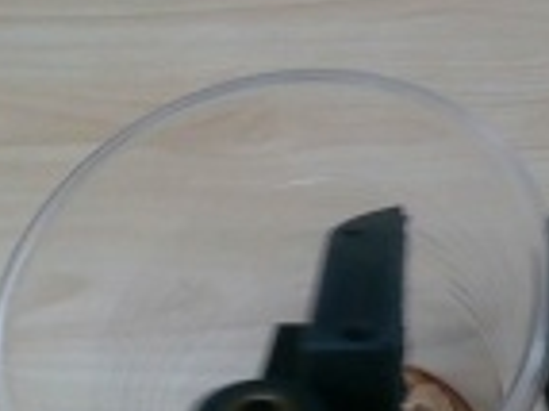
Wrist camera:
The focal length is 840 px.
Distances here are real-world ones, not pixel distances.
Prompt: How far is point x=516, y=32 to point x=286, y=409?
Response: ~206 millimetres

Prompt: Tell me the distance between point x=512, y=9 and point x=9, y=205.
Response: ~165 millimetres

Prompt: At what distance from the camera does point x=512, y=9 appear?
Response: ~259 millimetres

Prompt: Where along the depth axis is point x=516, y=32, counting from the camera?
Response: ~252 millimetres

Prompt: Who's closer to the camera, point x=286, y=409 or point x=147, y=5?
Response: point x=286, y=409

Prompt: What depth does the camera see point x=362, y=339 at?
Response: ~78 millimetres

Prompt: What's the distance from my viewpoint to point x=128, y=36?
Response: ~301 millimetres

